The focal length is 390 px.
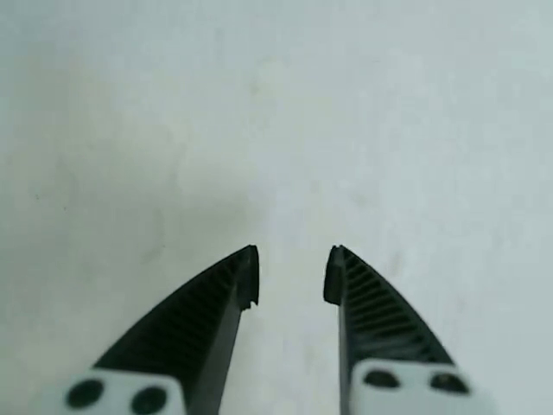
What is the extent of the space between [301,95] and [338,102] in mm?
19

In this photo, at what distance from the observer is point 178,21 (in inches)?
7.66

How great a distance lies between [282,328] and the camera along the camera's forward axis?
17.8cm

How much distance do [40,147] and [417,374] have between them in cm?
18.2

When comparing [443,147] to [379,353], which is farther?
[443,147]

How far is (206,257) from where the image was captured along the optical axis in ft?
0.597

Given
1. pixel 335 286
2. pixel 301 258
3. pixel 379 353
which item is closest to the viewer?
pixel 379 353

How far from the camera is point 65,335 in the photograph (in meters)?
0.175

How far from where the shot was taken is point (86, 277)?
0.586 ft

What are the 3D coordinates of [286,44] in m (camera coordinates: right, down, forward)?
(0.007, -0.080, 0.198)

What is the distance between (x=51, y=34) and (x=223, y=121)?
0.301 feet

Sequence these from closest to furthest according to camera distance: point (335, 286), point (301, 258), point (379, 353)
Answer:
point (379, 353) → point (335, 286) → point (301, 258)

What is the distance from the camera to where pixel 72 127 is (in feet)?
0.609

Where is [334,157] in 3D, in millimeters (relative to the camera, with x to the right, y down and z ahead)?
(31, -22, 193)

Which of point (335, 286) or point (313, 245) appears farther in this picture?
point (313, 245)

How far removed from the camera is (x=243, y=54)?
19.7 cm

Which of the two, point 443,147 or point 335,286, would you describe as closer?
point 335,286

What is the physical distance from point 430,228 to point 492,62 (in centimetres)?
9.3

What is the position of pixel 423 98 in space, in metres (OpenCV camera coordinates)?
(0.076, -0.052, 0.199)

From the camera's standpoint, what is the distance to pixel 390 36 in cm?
20.3

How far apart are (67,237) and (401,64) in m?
0.183

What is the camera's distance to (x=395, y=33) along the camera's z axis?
0.667 feet

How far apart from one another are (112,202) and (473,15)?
206 mm
